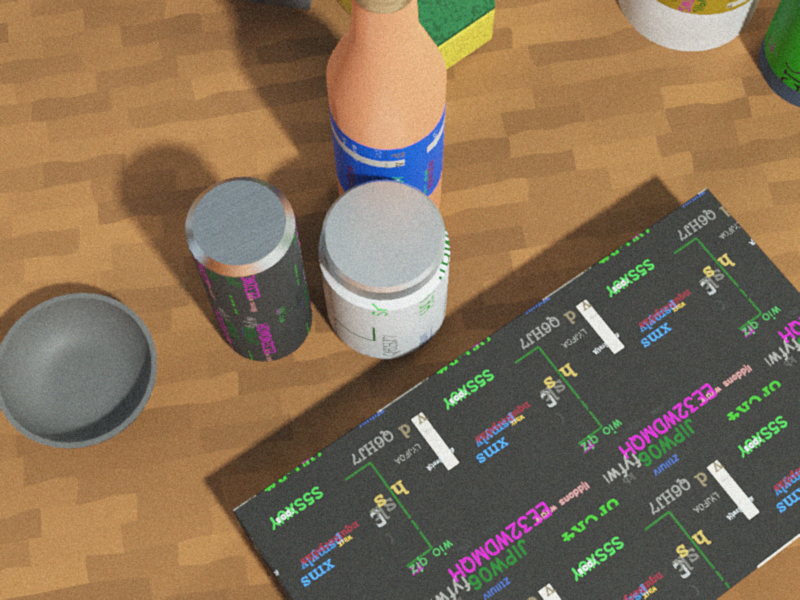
Say which is more distant from the camera: the bowl @ (76, 370) or the can @ (251, 266). Answer in a sentence. My answer is the bowl.
What depth does the camera see the jar @ (384, 268) at? Answer in a sentence. Its depth is about 26.5 inches.
Determine the distance from the jar @ (384, 268) to the can @ (251, 266). Tell me briefly. Around 2.8 inches.
